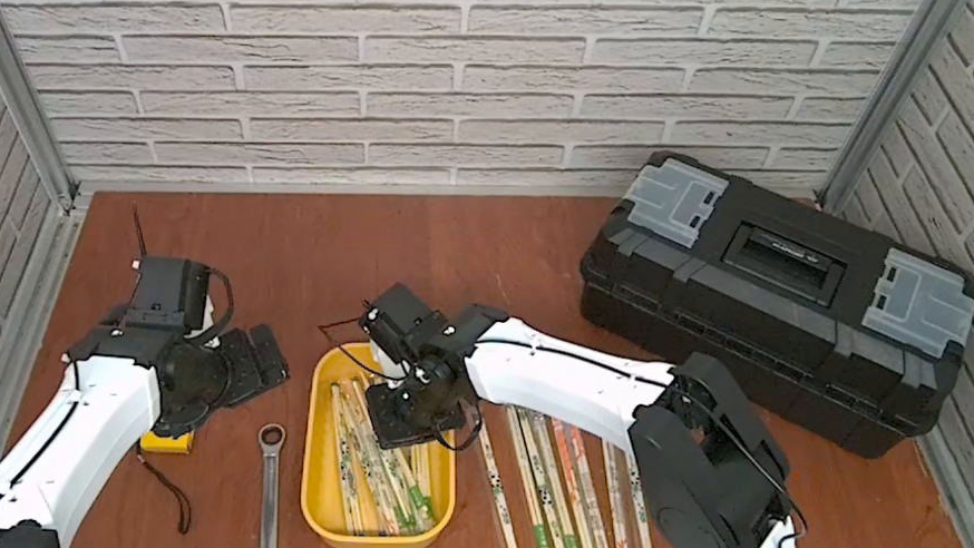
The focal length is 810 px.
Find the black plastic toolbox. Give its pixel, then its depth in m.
(860, 338), 0.860 m
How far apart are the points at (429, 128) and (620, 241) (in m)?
0.36
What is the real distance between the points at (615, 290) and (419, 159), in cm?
39.4
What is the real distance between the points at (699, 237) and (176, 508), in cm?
68.0
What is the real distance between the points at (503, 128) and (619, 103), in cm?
16.8
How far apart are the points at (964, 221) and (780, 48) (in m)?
0.32
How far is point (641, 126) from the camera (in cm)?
118.6
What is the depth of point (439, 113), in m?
1.17
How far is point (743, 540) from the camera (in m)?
0.56
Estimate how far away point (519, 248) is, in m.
1.17
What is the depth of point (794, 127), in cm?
118.4
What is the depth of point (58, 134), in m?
1.19
